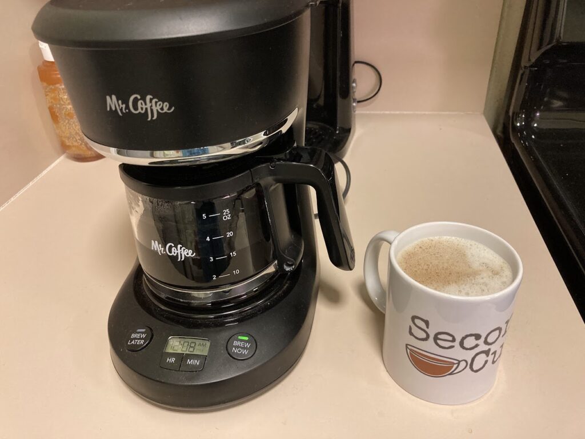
Operator: Determine the physical width of the coffee maker base. (in m) Roughly is fine.
Robot: 0.14 m.
Operator: Hey, which is nearer the camera, the chrome trim band at 199,151 or the orange bottle?
Robot: The chrome trim band.
Operator: Is the breadth of the white mug at 441,320 smaller than 0.2 m?
Robot: Yes.
